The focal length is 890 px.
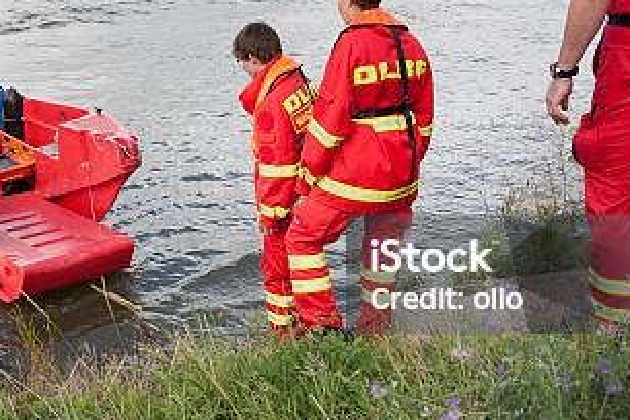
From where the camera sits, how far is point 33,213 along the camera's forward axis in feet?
21.9

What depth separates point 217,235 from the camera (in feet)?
23.8

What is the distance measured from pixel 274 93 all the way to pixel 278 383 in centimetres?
141

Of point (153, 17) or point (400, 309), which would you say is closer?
point (400, 309)

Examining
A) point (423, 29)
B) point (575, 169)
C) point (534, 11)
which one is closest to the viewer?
point (575, 169)

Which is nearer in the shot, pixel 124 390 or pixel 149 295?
pixel 124 390

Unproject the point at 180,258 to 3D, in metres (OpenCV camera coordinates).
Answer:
(-1.05, 0.37, 6.85)

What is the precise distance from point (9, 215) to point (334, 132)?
3933 mm

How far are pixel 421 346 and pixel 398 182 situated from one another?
77 centimetres

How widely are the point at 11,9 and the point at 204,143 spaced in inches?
463

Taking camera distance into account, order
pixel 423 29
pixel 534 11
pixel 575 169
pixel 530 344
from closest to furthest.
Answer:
pixel 530 344
pixel 575 169
pixel 423 29
pixel 534 11

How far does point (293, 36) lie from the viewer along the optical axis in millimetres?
16734

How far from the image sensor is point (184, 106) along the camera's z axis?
11.4 meters

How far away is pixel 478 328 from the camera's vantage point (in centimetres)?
360

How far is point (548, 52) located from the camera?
15.3 metres

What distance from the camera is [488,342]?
310 cm

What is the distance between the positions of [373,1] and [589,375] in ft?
6.05

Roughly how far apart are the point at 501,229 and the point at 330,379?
3.26 metres

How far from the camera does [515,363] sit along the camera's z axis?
8.58 feet

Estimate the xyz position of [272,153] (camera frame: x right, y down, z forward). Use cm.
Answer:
(-19, -26, 400)

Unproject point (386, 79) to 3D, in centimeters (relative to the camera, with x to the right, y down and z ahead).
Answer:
(29, -53, 361)

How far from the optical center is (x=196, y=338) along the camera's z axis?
14.2ft

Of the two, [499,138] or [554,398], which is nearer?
[554,398]
